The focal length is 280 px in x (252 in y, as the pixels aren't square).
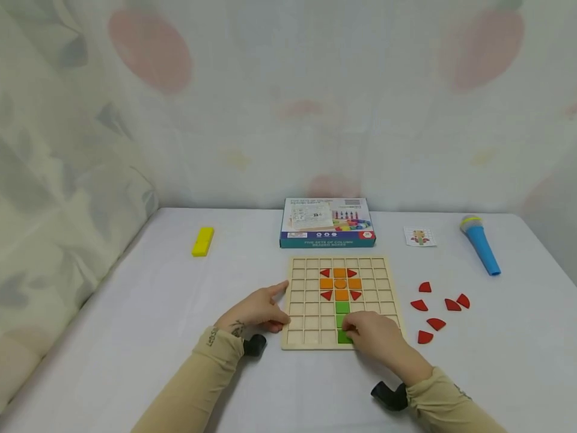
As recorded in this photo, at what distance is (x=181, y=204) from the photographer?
34.63 inches

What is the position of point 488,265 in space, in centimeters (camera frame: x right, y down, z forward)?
(44.5, 12.2, 58.2)

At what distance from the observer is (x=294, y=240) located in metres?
0.673

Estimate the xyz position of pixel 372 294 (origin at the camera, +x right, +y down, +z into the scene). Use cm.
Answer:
(17.2, 17.8, 56.2)

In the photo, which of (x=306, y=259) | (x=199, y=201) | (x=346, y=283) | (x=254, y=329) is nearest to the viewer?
(x=254, y=329)

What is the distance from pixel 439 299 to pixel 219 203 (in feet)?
2.102

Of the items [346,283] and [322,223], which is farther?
[322,223]

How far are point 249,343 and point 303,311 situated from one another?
114 millimetres

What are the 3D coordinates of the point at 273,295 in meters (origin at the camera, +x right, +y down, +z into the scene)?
(-0.028, 0.169, 0.554)

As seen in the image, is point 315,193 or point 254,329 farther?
point 315,193

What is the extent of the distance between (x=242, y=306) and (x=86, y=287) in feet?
1.171

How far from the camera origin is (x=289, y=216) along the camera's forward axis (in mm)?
723

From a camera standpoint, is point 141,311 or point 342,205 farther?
point 342,205

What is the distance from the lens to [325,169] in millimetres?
719

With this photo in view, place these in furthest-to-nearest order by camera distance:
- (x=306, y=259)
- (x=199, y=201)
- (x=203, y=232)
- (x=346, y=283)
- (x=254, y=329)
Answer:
(x=199, y=201)
(x=203, y=232)
(x=306, y=259)
(x=346, y=283)
(x=254, y=329)

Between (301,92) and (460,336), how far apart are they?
60.1 centimetres

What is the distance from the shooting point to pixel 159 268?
66.7 cm

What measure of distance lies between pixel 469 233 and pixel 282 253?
464 mm

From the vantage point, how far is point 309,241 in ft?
2.195

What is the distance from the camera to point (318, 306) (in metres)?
0.554

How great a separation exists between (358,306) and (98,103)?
2.182 ft

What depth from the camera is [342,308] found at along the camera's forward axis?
21.45 inches

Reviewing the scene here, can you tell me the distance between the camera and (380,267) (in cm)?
61.0
